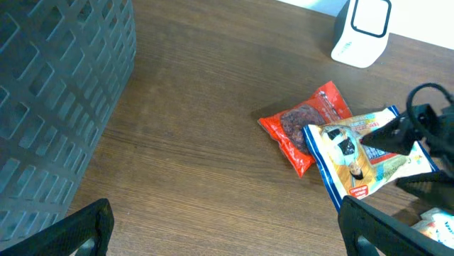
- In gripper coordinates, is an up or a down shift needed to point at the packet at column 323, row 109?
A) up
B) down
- B) down
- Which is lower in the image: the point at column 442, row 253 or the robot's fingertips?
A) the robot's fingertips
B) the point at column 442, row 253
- B) the point at column 442, row 253
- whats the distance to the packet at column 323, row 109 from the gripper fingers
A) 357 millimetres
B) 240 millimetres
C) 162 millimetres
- A) 357 millimetres
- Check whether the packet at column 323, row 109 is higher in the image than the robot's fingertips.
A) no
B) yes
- B) yes
